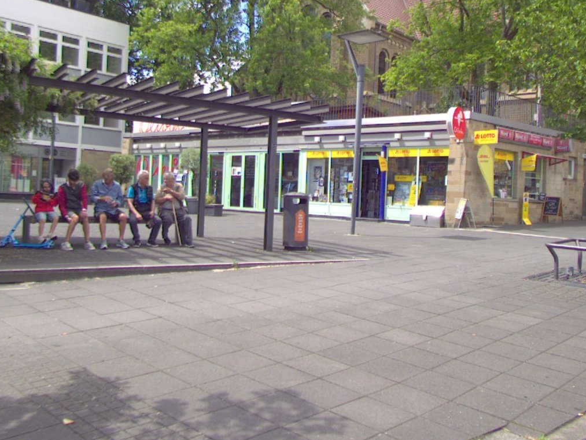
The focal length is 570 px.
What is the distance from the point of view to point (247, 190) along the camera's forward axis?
29.7 meters

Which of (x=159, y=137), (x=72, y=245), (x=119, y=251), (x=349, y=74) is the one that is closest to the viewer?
(x=119, y=251)

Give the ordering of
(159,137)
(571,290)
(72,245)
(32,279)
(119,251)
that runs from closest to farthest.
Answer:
(32,279), (571,290), (119,251), (72,245), (159,137)

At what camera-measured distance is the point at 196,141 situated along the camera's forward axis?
27.1m

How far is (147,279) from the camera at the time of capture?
23.5 ft

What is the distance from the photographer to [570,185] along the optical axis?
75.9 feet

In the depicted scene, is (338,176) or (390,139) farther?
(338,176)

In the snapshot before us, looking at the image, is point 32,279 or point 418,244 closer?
point 32,279

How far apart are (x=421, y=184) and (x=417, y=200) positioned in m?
0.61

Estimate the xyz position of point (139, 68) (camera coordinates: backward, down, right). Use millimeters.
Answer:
(-43069, -11194, -11801)

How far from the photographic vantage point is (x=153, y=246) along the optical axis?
32.4ft

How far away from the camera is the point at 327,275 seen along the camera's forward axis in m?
7.84

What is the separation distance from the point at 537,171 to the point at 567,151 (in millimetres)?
1460

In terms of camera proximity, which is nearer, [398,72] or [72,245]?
[72,245]

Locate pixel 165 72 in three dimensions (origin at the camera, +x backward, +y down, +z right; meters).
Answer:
(-31.31, -7.90, -7.06)

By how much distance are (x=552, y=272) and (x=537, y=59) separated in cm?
339

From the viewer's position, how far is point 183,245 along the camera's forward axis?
33.9ft

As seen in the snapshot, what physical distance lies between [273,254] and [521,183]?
15.0 metres

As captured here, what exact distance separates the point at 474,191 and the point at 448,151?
1.61 meters

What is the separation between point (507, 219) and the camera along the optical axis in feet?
66.6

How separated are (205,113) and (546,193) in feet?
50.9

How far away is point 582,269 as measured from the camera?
32.9 feet

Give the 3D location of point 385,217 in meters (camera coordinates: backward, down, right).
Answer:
(-20.76, -0.08, 3.32)
